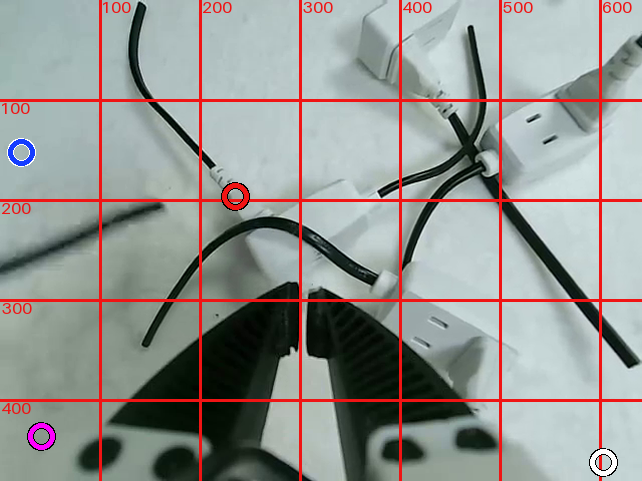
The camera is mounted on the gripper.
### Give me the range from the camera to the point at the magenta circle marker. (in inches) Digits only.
7.6

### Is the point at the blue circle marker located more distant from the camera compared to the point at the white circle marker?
Yes

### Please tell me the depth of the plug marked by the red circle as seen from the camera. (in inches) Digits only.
8.1

